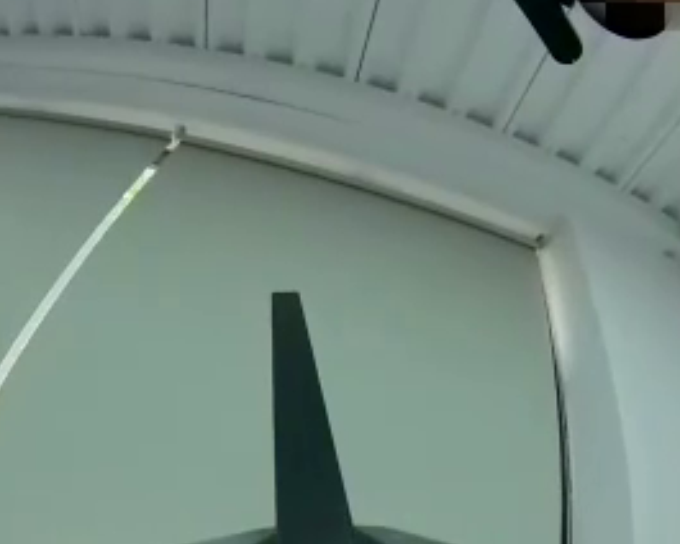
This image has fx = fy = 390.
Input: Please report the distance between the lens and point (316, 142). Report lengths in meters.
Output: 1.702
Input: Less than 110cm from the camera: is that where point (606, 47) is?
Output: No.
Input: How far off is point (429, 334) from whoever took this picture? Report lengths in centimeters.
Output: 130.2
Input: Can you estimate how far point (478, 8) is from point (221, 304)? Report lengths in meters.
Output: 1.548
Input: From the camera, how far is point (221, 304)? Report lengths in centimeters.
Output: 118.2
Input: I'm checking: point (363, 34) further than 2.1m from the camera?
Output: No.
